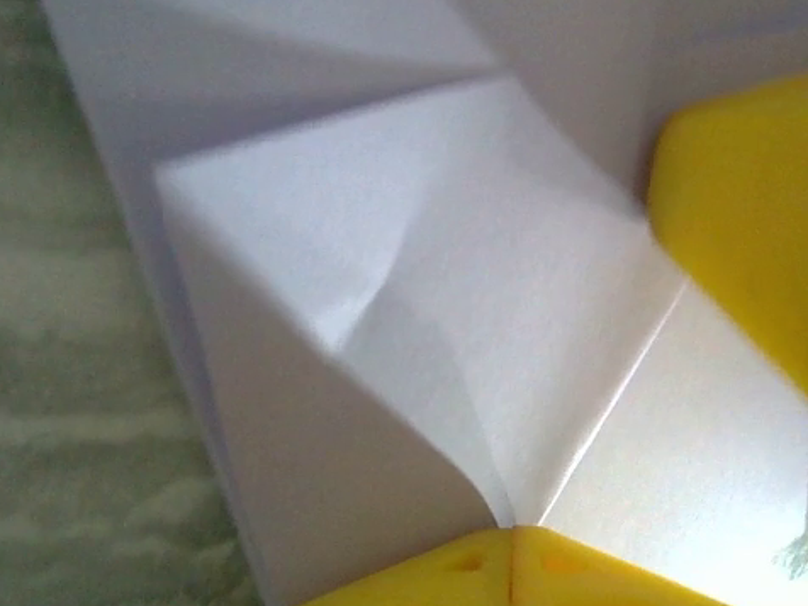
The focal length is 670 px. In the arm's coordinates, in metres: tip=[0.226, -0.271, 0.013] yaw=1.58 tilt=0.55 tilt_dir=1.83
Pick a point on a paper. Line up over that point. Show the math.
Paper: at (374, 124)
Spot straight below the gripper: (503, 563)
Gap right in the image ~ -0.016 m
Gap up in the image ~ 0.060 m
Image right, in the arm's axes = (cos(yaw), sin(yaw)) = (cos(1.58), sin(1.58)) = (-0.009, 1.000)
Image up, in the arm's axes = (-sin(yaw), cos(yaw)) = (-1.000, -0.009)
Move = gap right * image right + gap up * image up = -0.016 * (-0.009, 1.000) + 0.060 * (-1.000, -0.009) = (-0.060, -0.017) m
Target = tip + move = (0.226, -0.271) + (-0.060, -0.017) = (0.166, -0.288) m
Distance to move = sqrt((-0.060)**2 + (-0.017)**2) = 0.062 m
Lined up before the move (within 0.02 m)? 0.062 >= 0.02, so no
